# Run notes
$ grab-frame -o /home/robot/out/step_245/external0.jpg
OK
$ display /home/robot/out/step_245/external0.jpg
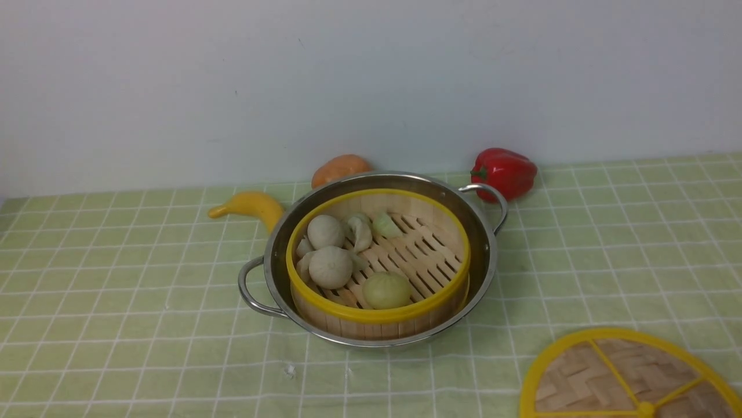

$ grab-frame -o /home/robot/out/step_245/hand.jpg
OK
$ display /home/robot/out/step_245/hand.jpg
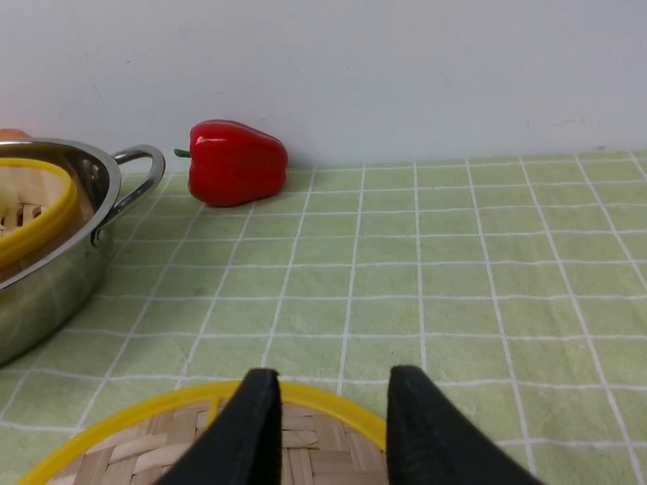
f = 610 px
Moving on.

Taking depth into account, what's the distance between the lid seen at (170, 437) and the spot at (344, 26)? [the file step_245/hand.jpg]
approx. 36 centimeters
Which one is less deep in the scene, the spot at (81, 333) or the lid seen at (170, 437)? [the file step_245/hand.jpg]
the lid seen at (170, 437)
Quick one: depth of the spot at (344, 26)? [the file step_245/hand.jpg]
approx. 52 centimeters
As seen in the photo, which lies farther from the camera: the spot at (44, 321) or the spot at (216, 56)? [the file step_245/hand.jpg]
the spot at (216, 56)
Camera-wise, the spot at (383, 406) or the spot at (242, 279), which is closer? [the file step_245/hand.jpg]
the spot at (383, 406)
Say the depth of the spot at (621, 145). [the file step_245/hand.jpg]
approx. 56 centimeters
